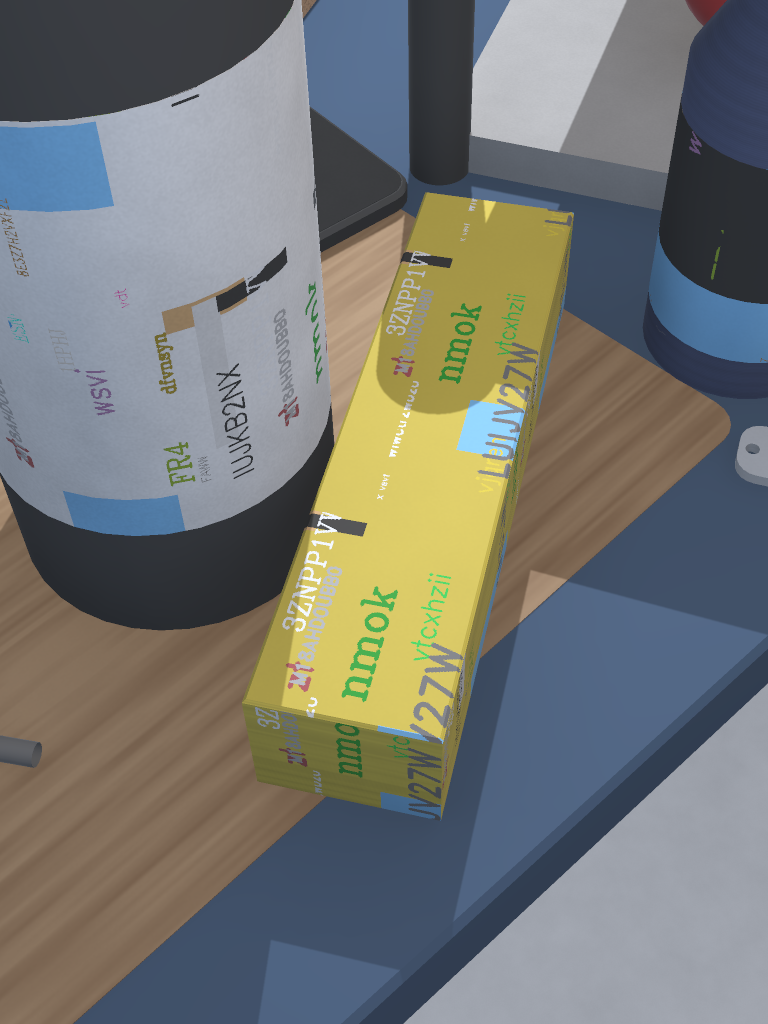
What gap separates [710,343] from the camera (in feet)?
1.27

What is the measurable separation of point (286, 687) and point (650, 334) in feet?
0.58

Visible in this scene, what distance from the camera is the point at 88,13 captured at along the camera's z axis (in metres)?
0.22

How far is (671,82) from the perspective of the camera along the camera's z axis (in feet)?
1.56

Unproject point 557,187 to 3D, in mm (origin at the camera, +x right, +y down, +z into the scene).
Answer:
(59, -111, 463)

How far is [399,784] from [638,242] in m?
0.22

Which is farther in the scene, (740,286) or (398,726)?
(740,286)

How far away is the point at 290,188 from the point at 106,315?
0.05 m

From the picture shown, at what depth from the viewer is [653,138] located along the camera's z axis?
456 mm

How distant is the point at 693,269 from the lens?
0.37 metres

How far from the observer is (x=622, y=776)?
0.33 metres

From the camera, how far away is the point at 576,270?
0.44m

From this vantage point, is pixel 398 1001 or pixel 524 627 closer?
pixel 398 1001

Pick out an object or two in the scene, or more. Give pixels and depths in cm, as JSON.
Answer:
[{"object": "box", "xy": [413, 515], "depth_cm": 32.7}]

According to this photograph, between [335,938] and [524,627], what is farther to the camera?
[524,627]

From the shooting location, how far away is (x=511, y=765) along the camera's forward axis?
0.33 m

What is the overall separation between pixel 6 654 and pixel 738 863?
3.156 feet

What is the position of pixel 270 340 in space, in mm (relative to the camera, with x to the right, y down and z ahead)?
(-25, -37, 294)
